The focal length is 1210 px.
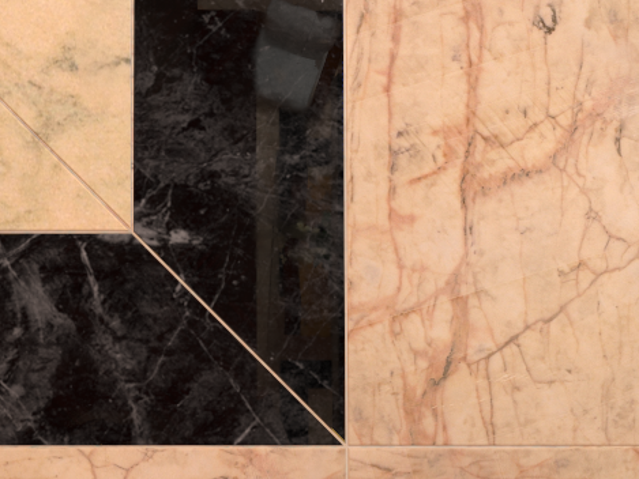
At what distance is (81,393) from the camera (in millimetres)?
1276

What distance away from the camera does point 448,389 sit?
1316 mm

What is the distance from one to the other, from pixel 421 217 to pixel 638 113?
261 millimetres

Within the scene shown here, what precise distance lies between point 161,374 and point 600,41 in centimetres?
60

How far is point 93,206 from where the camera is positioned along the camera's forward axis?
50.5 inches

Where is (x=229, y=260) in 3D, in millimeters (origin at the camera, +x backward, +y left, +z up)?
(-1296, 97, -23)

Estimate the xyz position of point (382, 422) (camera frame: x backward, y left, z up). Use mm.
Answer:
(-1308, -66, -196)

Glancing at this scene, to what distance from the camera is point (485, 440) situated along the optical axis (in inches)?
51.9

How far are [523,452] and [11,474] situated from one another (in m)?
0.55

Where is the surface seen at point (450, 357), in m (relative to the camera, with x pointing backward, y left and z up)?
(-1.32, -0.14, -0.13)

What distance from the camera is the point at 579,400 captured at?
133cm

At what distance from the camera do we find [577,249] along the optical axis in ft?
4.38

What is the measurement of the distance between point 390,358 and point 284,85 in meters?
0.32

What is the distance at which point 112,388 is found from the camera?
1279 millimetres

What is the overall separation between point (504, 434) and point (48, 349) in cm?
50

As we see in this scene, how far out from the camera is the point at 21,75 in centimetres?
128

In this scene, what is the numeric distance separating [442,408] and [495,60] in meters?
0.38

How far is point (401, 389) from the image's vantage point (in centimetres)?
131
